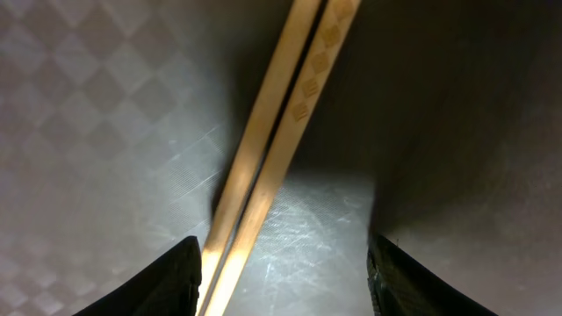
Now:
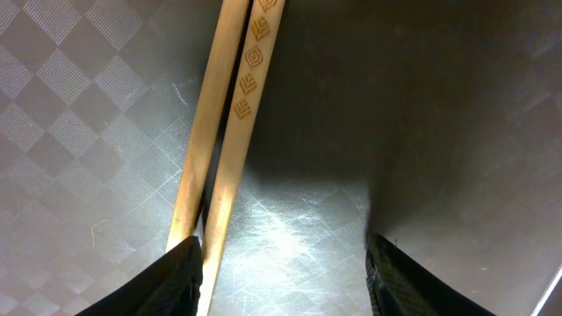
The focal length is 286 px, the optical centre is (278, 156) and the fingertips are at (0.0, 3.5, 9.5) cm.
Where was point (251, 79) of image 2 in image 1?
[314, 83]
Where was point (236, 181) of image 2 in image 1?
[279, 180]
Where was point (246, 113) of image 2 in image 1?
[302, 116]
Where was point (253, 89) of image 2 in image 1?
[314, 94]
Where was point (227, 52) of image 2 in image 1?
[292, 55]
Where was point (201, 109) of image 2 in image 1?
[259, 109]
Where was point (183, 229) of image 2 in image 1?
[227, 221]
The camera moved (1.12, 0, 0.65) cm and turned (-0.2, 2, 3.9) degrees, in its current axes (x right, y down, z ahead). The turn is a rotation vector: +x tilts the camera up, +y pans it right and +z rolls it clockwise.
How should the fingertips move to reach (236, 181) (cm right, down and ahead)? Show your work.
In image 1: (279, 180)
Lens distortion: small
With the camera's turn undone = (279, 180) rotated by (0.2, -2, -3.9) degrees = (271, 179)
Disparity in x = 271 - 236 = 35 px
Pixels from centre = 271 - 278 = -7 px
Depth = (focal length · move right - pixels from centre · move ahead) / disparity = (286 · 1.12 - (-7) · 0.65) / 35 = (320.32 - (-4.55)) / 35 = 324.87 / 35 = 9.3 cm
Right of the camera = (x - centre x) · depth / focal length = (236 - 278) · 9.3 / 286 = -1.4 cm
Down from the camera = (y - centre y) · depth / focal length = (181 - 156) · 9.3 / 286 = 0.8 cm
From the fingertips = (right, down, depth) - fingertips = (-1.4, 0.8, 9.3) - (0.0, 3.5, 9.5) = (-1.4, -2.7, -0.2) cm
Between the fingers? no
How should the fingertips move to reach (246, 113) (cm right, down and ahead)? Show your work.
In image 1: (302, 116)
Lens distortion: small
With the camera's turn undone = (302, 116) rotated by (0.2, -2, -3.9) degrees = (289, 114)
Disparity in x = 289 - 246 = 43 px
Pixels from centre = 289 - 278 = 11 px
Depth = (focal length · move right - pixels from centre · move ahead) / disparity = (286 · 1.12 - 11 · 0.65) / 43 = (320.32 - 7.15) / 43 = 313.17 / 43 = 7.3 cm
Right of the camera = (x - centre x) · depth / focal length = (246 - 278) · 7.3 / 286 = -0.8 cm
Down from the camera = (y - centre y) · depth / focal length = (113 - 156) · 7.3 / 286 = -1.1 cm
From the fingertips = (right, down, depth) - fingertips = (-0.8, -1.1, 7.3) - (0.0, 3.5, 9.5) = (-0.8, -4.6, -2.2) cm
Between the fingers? no
